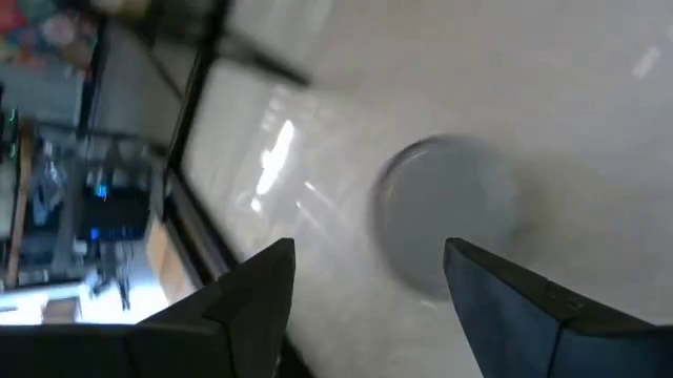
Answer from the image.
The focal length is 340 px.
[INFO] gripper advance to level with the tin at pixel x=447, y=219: 4.0 in
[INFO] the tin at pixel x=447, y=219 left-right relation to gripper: Right
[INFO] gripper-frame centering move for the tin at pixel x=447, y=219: Right: 2.3 in / down: 1.4 in
